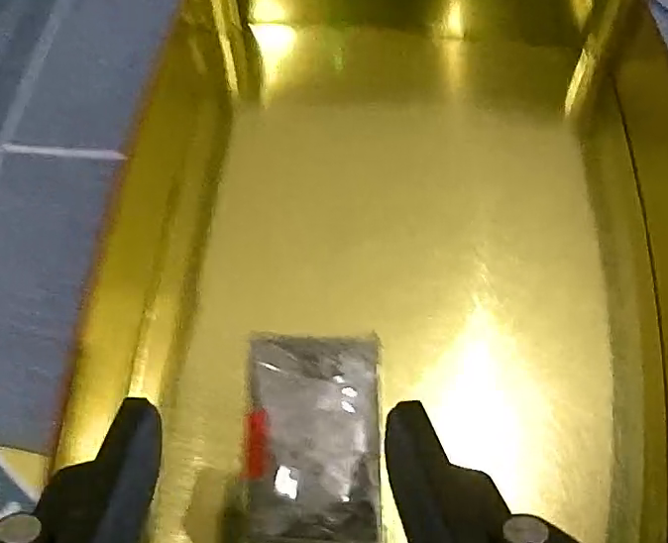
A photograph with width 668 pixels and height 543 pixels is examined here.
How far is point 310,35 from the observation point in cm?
24.6

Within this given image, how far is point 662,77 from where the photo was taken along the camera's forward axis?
0.187 metres

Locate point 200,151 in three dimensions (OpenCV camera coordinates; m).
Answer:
(-0.048, -0.044, 0.216)

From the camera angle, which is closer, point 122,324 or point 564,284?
point 122,324

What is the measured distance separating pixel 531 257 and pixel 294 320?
0.274 ft

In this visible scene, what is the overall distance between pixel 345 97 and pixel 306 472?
0.146 meters

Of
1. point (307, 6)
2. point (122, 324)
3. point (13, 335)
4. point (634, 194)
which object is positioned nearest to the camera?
point (122, 324)

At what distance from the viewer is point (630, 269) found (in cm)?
20.0

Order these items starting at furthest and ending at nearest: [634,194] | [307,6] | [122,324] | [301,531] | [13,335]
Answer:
[307,6], [634,194], [13,335], [122,324], [301,531]

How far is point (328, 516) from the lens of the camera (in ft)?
0.468

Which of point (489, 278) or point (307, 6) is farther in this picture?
point (307, 6)

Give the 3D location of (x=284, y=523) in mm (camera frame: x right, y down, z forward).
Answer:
(-11, 63, 142)

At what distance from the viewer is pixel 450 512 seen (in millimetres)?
87

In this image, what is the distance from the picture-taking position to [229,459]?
0.175 metres

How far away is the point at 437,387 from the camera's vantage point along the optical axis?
18.4cm

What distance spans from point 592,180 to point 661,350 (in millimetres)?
69

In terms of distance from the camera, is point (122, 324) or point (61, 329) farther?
point (61, 329)

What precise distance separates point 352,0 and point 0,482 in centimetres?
22.4

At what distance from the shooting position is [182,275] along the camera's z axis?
19.8 cm

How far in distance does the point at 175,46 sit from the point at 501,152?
0.124 metres

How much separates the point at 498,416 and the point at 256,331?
8.1 centimetres

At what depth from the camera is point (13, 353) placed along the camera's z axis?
0.611 feet

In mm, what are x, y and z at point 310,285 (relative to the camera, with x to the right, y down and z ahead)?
(-8, 5, 199)
